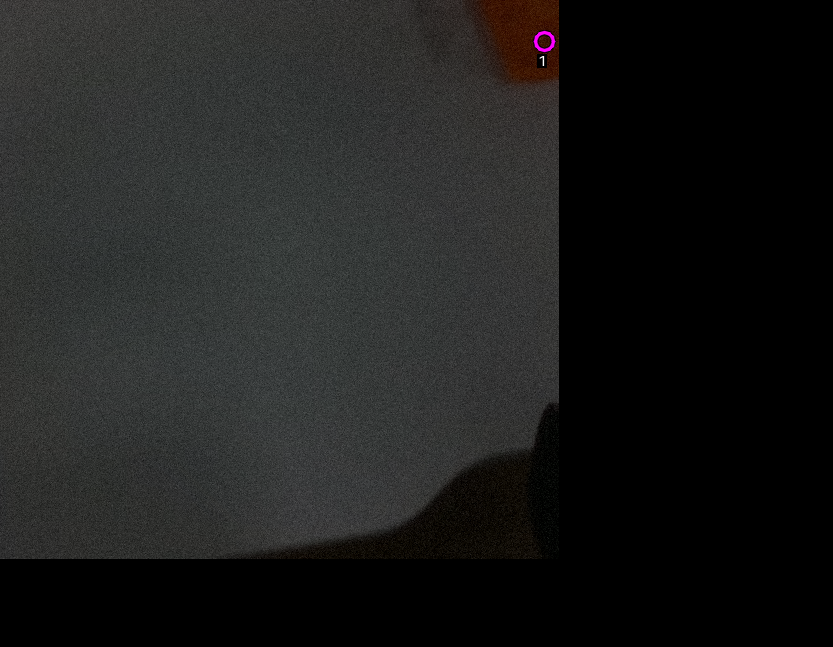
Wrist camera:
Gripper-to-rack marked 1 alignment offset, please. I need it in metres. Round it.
right by 0.19 metres, up by 0.04 metres

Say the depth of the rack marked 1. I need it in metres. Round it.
0.45 metres

